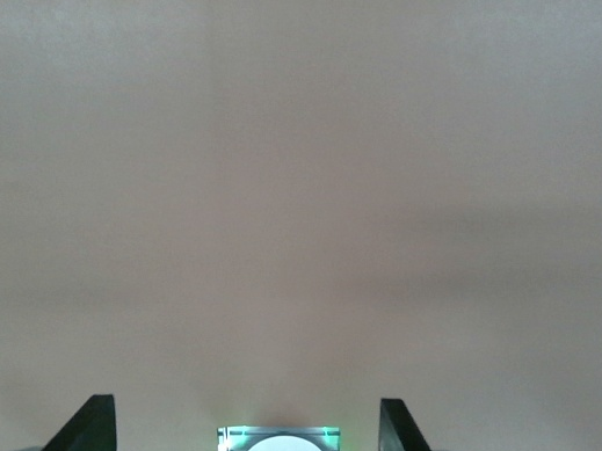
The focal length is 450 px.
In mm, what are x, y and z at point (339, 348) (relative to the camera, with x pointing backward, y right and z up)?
(-664, 56, -183)

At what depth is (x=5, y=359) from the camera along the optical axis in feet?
2.15

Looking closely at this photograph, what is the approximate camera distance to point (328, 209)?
60.5cm

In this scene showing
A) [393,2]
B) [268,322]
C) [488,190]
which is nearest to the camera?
[393,2]

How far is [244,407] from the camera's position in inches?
27.13

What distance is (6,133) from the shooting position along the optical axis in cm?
56.4

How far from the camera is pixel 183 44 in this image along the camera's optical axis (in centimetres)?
54.3

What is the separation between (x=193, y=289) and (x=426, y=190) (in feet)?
1.14

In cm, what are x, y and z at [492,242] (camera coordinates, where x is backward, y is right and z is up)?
(-62.4, 26.2, -2.4)

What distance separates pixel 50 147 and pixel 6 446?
510mm

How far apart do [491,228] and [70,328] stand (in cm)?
61.9

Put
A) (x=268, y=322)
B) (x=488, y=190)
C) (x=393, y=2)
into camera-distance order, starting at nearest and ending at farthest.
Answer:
1. (x=393, y=2)
2. (x=488, y=190)
3. (x=268, y=322)

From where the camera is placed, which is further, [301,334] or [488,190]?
[301,334]

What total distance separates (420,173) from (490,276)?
0.601ft

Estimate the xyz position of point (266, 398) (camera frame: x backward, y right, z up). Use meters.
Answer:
(-0.685, -0.054, -0.269)

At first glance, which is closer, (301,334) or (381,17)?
(381,17)

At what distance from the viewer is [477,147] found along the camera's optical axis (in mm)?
588

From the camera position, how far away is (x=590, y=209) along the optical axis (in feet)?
2.02

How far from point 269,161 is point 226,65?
0.420ft

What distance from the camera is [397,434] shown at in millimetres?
123

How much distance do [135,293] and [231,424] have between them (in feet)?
0.86

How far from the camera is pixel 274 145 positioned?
1.901 ft

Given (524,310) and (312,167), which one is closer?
(312,167)
